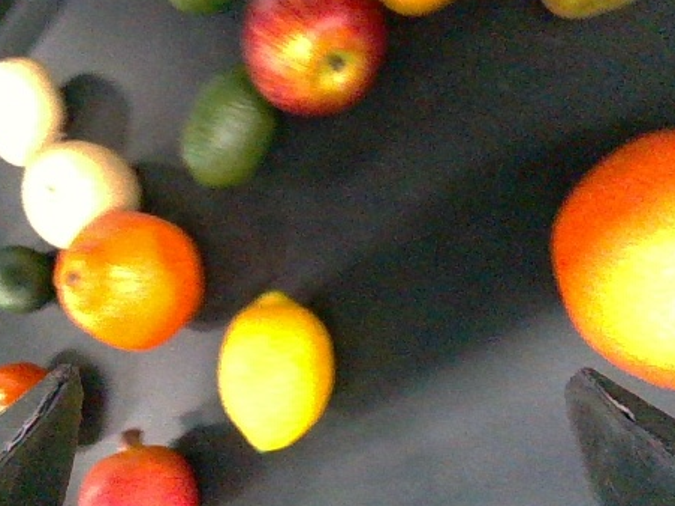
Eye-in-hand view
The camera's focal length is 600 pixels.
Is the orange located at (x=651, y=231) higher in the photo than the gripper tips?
Yes.

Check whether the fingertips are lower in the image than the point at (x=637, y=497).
No.

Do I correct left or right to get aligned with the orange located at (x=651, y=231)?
The orange located at (x=651, y=231)? right.

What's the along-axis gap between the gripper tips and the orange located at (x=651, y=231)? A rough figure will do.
0.10m from the fingertips.

